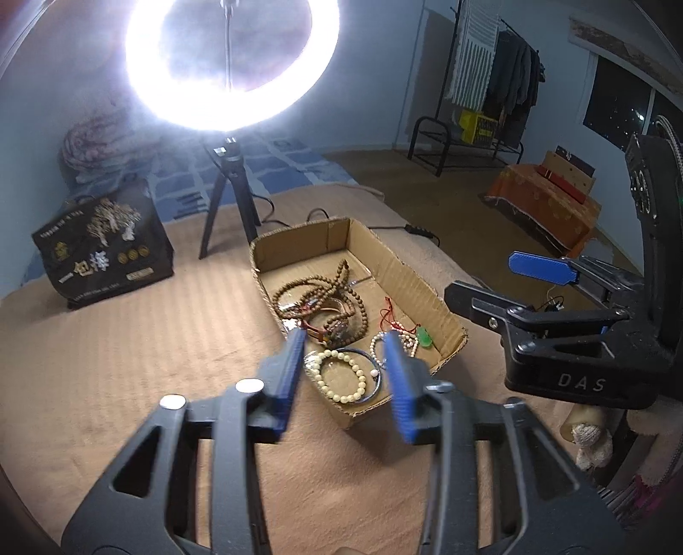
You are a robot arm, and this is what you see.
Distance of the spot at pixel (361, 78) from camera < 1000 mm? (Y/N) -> N
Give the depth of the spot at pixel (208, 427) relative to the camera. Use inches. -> Around 2.4 in.
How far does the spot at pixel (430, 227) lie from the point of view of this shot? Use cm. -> That's 120.2 cm.
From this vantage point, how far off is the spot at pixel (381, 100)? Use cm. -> It's about 167.7 cm away.
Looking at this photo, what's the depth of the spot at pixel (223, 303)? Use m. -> Its depth is about 0.337 m.
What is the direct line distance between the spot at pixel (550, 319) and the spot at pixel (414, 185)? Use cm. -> 159.7 cm
